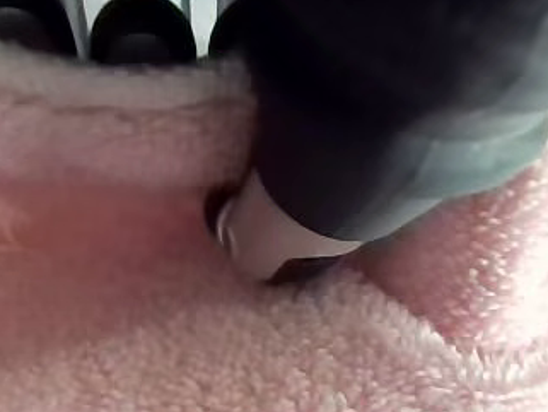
### camera to the surface at (412,82) distance pls
Answer in m.
0.063

### camera to the surface at (226,238) distance pls
Answer in m.
0.101

### camera to the surface at (166,217) distance pls
Answer in m.
0.106

### camera to the surface at (391,43) distance pls
Answer in m.
0.060

### camera to the surface at (386,55) distance pls
Answer in m.
0.061

### camera to the surface at (323,29) distance pls
Answer in m.
0.062

### Camera distance of the surface at (180,274) in m?
0.104

